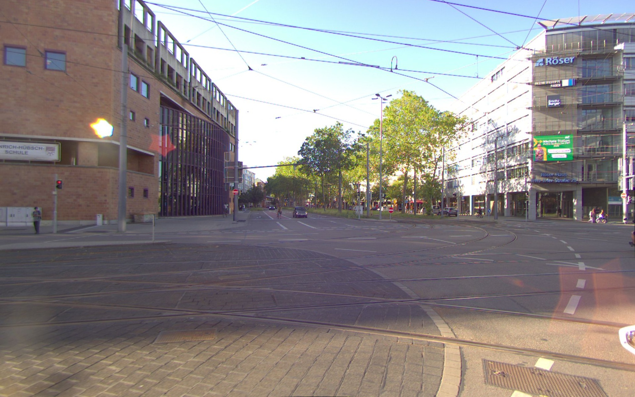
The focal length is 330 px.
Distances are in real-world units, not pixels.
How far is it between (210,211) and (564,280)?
4041cm

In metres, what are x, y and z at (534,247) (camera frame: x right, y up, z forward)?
(7.99, -1.65, 12.10)

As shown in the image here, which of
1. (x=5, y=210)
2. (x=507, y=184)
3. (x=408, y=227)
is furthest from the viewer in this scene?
(x=507, y=184)

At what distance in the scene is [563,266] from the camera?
831 centimetres

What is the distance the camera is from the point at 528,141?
149 feet

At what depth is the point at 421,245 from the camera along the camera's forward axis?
12.4m

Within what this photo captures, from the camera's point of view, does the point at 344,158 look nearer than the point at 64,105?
No

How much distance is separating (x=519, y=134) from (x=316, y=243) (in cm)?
4714

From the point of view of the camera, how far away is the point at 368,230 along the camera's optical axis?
1913cm

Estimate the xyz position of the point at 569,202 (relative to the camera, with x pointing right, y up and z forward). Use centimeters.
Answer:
(3694, -30, 4830)

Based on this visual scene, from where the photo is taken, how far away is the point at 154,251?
1022cm

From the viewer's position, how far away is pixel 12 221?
2402 cm

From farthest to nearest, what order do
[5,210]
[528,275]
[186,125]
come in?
[186,125] → [5,210] → [528,275]

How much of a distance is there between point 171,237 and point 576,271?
14449 mm

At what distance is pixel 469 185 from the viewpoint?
63351 mm

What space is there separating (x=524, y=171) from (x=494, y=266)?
46.0 m

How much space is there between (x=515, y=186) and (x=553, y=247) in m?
41.5

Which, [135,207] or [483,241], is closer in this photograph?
[483,241]

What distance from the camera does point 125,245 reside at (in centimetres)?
1130

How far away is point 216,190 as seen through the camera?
43.9 m

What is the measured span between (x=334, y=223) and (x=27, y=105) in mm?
24951

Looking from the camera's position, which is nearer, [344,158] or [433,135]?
[344,158]

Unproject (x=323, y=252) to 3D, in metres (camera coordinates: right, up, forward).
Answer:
(0.11, -1.57, 10.34)
